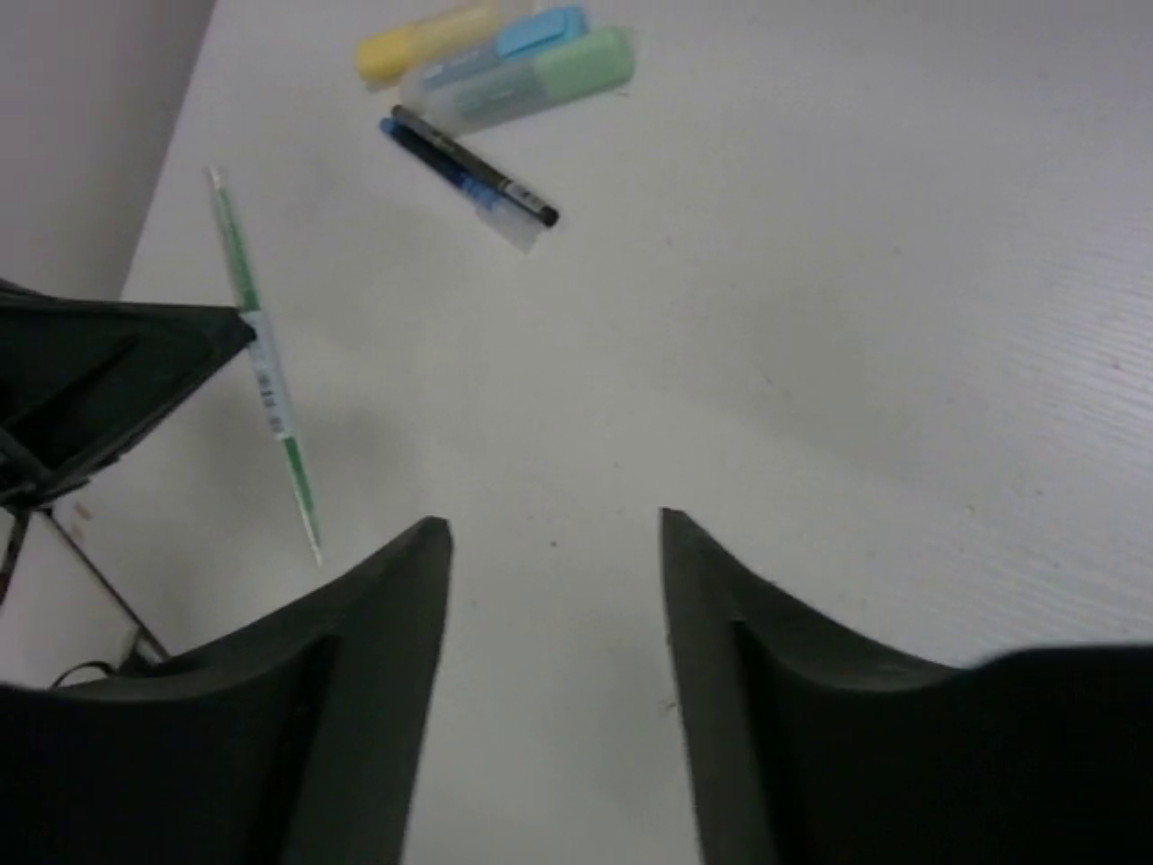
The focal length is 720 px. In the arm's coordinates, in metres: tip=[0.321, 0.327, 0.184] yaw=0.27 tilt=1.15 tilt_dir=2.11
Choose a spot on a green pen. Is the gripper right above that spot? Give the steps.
Green pen: pixel (265, 361)
Where the gripper would land: (775, 549)
Gap right in the image ≈ -0.146 m
Gap up in the image ≈ 0.069 m
Image right, in the arm's axes = (cos(yaw), sin(yaw)) = (cos(0.27), sin(0.27)) = (0.964, 0.267)
Image up, in the arm's axes = (-sin(yaw), cos(yaw)) = (-0.267, 0.964)
Move = gap right × image right + gap up × image up = -0.146 × (0.964, 0.267) + 0.069 × (-0.267, 0.964) = (-0.159, 0.028) m
Goal = tip + move = (0.321, 0.327) + (-0.159, 0.028) = (0.162, 0.355) m
Distance to move = √((-0.159)² + 0.028²) = 0.161 m
Lined up (within 0.02 m)? 0.161 ≥ 0.02, so no
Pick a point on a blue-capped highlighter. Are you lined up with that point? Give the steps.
Blue-capped highlighter: pixel (487, 54)
Where the gripper would land: (775, 549)
Gap right in the image ≈ -0.122 m
Gap up in the image ≈ 0.254 m
Image right, in the arm's axes = (cos(yaw), sin(yaw)) = (cos(0.27), sin(0.27)) = (0.964, 0.267)
Image up, in the arm's axes = (-sin(yaw), cos(yaw)) = (-0.267, 0.964)
Move = gap right × image right + gap up × image up = -0.122 × (0.964, 0.267) + 0.254 × (-0.267, 0.964) = (-0.185, 0.212) m
Goal = tip + move = (0.321, 0.327) + (-0.185, 0.212) = (0.136, 0.539) m
Distance to move = √((-0.185)² + 0.212²) = 0.281 m
Lined up (within 0.02 m)? 0.281 ≥ 0.02, so no
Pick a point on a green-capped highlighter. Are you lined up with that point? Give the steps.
Green-capped highlighter: pixel (595, 63)
Where the gripper would land: (775, 549)
Gap right in the image ≈ -0.060 m
Gap up in the image ≈ 0.223 m
Image right, in the arm's axes = (cos(yaw), sin(yaw)) = (cos(0.27), sin(0.27)) = (0.964, 0.267)
Image up, in the arm's axes = (-sin(yaw), cos(yaw)) = (-0.267, 0.964)
Move = gap right × image right + gap up × image up = -0.060 × (0.964, 0.267) + 0.223 × (-0.267, 0.964) = (-0.117, 0.199) m
Goal = tip + move = (0.321, 0.327) + (-0.117, 0.199) = (0.204, 0.526) m
Distance to move = √((-0.117)² + 0.199²) = 0.231 m
Lined up (within 0.02 m)? 0.231 ≥ 0.02, so no
